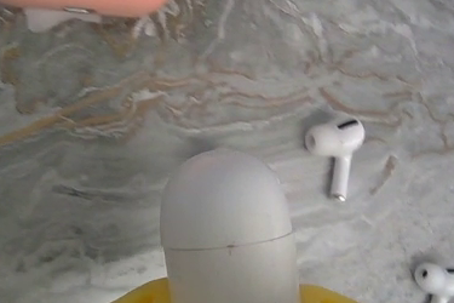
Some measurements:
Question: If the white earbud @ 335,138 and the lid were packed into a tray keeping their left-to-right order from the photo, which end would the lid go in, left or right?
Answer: left

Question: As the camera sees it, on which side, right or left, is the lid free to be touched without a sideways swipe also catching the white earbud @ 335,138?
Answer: left

